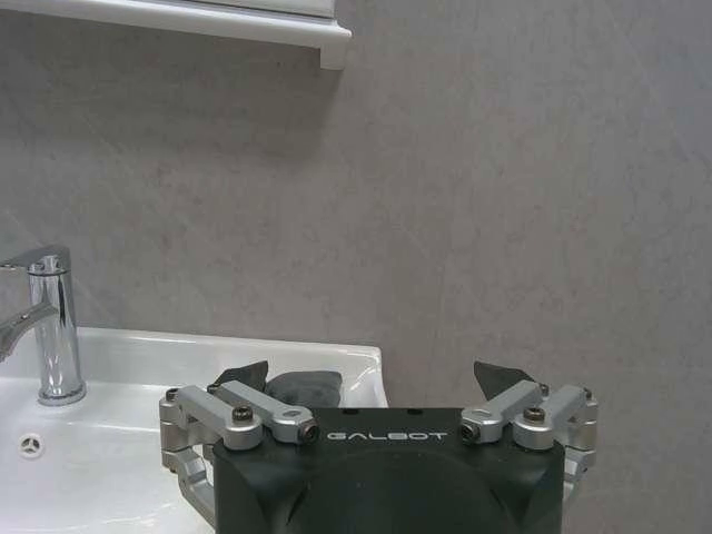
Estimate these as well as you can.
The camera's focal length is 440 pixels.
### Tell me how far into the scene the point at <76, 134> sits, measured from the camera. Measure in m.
0.54 m

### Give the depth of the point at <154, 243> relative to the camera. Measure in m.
0.57 m

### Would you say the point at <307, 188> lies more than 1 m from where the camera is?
Nope

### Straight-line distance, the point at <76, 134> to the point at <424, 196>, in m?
0.45 m

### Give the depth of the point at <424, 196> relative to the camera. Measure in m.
0.59 m

